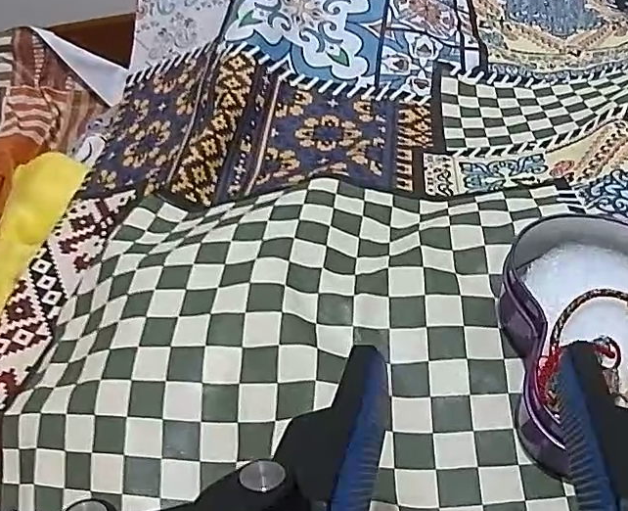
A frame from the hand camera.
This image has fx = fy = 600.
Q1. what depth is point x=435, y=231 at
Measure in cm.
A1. That's 27.5 cm.

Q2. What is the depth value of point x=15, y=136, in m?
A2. Its depth is about 0.711 m.

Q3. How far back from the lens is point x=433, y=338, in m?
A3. It's 0.233 m away.

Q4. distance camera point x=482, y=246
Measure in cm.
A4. Looks like 26.2 cm.

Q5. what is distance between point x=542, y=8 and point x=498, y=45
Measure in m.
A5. About 0.117 m.

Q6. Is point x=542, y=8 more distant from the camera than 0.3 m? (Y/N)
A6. Y

